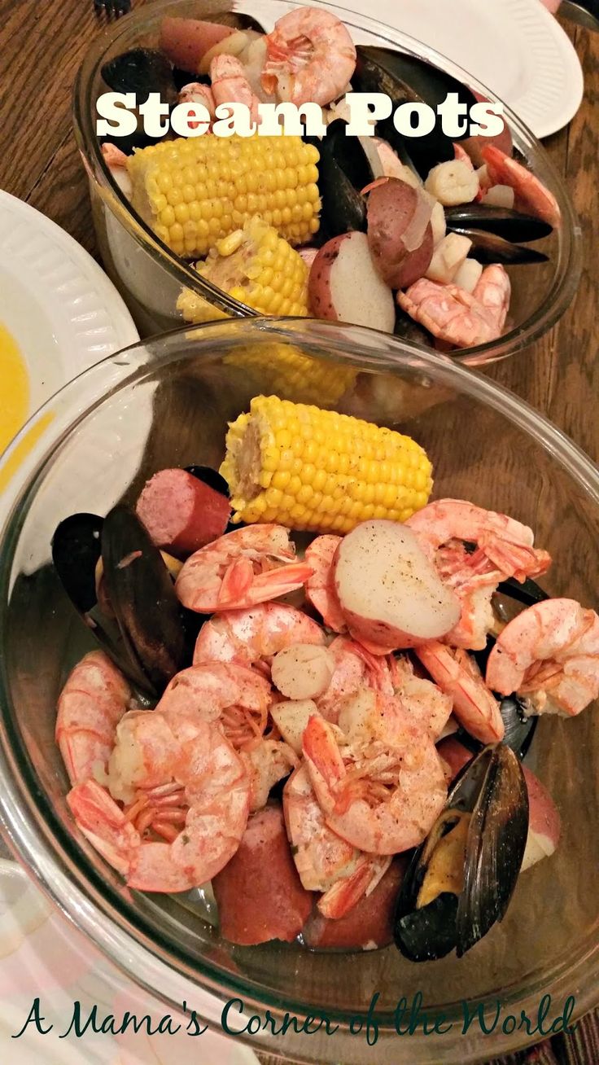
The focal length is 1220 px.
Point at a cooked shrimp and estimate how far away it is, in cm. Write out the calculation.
Location: (173, 784)
Endpoints: (131, 886), (225, 667)
Apparent size = √((225 - 131)² + (886 - 667)²) = 238 px
True size ≈ 6.9 cm
Depth = focal length · true size / apparent size = 1220 · 6.9 / 238 = 35.4 cm
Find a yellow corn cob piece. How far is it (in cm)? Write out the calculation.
Location: (321, 467)
Endpoints: (225, 457), (431, 483)
Apparent size = √((431 - 225)² + (483 - 457)²) = 208 px
True size ≈ 7.4 cm
Depth = focal length · true size / apparent size = 1220 · 7.4 / 208 = 43.4 cm
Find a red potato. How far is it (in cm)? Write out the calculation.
Location: (262, 885)
Endpoints: (258, 943), (267, 806)
Apparent size = √((267 - 258)² + (943 - 806)²) = 137 px
True size ≈ 4.0 cm
Depth = focal length · true size / apparent size = 1220 · 4.0 / 137 = 35.6 cm
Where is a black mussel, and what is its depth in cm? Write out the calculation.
Location: (466, 861)
Endpoints: (421, 961), (513, 752)
Apparent size = √((513 - 421)² + (961 - 752)²) = 228 px
True size ≈ 6.8 cm
Depth = focal length · true size / apparent size = 1220 · 6.8 / 228 = 36.4 cm
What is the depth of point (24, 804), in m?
0.341
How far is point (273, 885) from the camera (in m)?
0.358
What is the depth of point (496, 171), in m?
0.560
